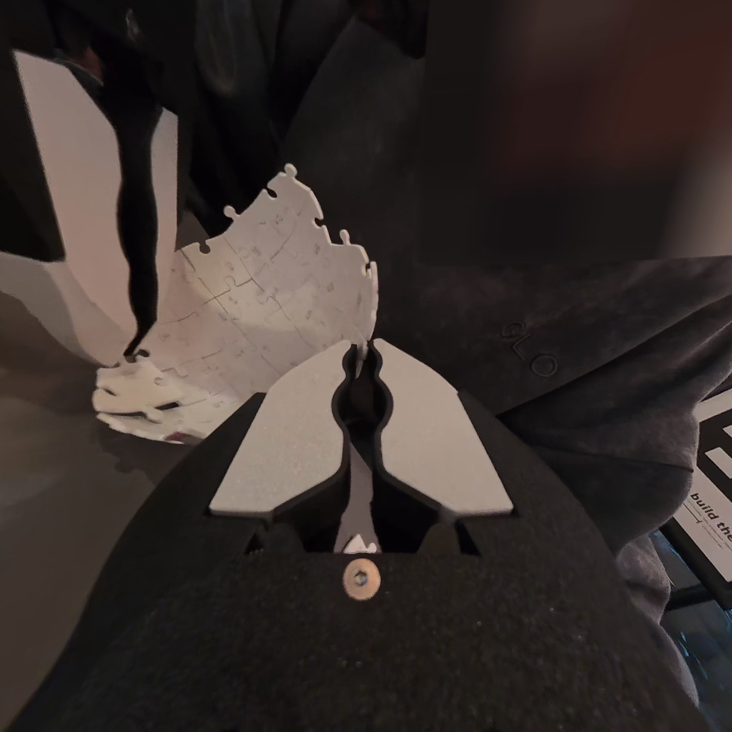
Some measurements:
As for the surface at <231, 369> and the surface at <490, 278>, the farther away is the surface at <490, 278>.
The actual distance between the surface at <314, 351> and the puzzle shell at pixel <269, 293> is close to 4.6 centimetres.
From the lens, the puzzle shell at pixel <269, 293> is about 18.1 centimetres away.
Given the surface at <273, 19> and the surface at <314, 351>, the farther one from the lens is the surface at <273, 19>.
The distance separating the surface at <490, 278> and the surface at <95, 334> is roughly 24.9 centimetres.
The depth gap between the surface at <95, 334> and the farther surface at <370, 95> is 13.3 centimetres.
